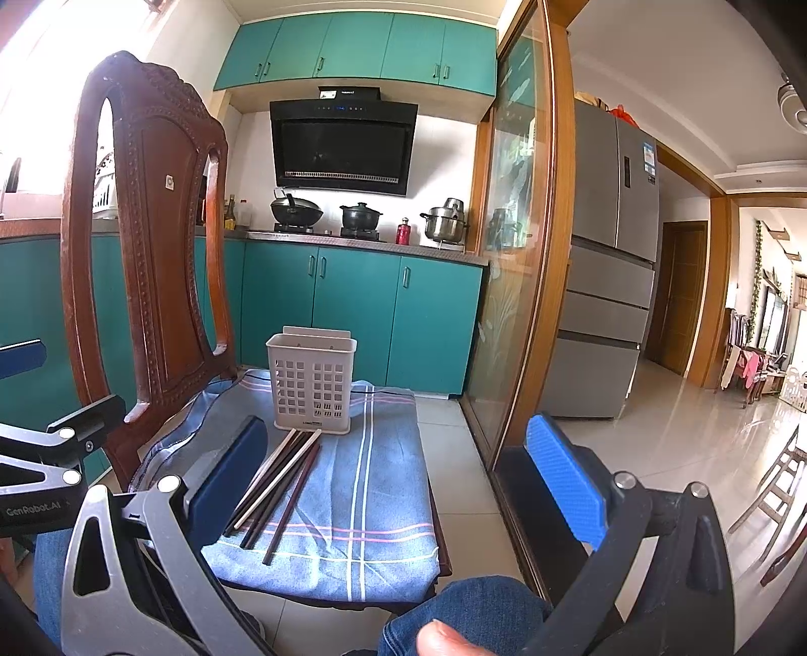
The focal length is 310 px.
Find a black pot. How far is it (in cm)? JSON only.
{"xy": [361, 215], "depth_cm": 166.9}
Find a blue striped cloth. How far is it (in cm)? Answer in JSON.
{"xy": [373, 485], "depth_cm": 37.8}
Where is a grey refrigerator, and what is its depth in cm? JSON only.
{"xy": [611, 263], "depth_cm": 135.4}
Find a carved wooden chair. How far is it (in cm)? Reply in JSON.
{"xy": [147, 242], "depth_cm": 31.4}
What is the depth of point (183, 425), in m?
0.41
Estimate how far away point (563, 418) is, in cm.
154.9
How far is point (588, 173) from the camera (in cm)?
125.6
